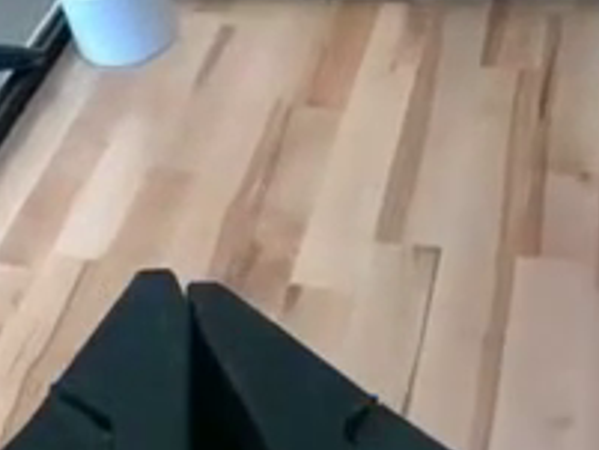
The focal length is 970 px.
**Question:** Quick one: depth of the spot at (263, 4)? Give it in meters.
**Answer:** 0.855 meters

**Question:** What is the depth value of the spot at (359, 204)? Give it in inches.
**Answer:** 26.6 inches

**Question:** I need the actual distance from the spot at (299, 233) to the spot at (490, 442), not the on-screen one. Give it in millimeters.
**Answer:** 187 millimeters

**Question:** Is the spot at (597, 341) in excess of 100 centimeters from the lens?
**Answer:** No

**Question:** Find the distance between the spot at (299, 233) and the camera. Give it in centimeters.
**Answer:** 66.1 centimeters

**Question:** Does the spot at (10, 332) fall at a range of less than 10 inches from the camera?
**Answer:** No

